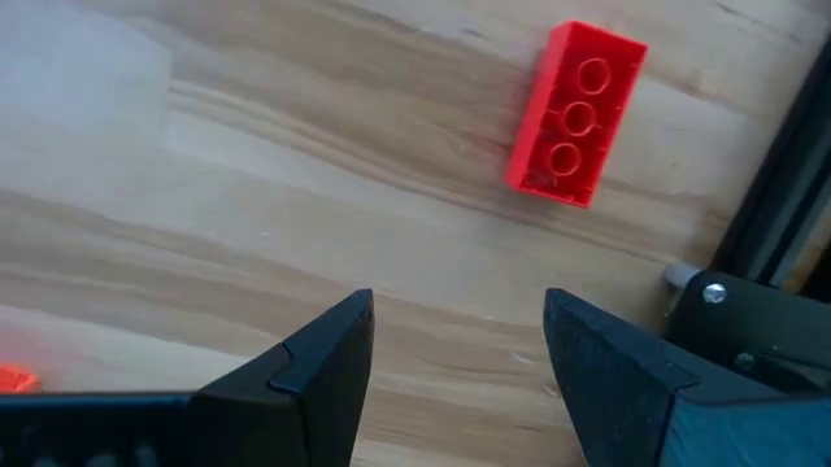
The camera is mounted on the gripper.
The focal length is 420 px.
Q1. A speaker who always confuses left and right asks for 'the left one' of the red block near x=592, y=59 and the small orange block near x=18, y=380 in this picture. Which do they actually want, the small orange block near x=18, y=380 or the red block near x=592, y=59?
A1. The red block

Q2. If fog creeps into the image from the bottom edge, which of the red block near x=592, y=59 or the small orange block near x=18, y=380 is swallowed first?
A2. The small orange block

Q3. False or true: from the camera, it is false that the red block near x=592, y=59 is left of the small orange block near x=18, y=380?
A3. True

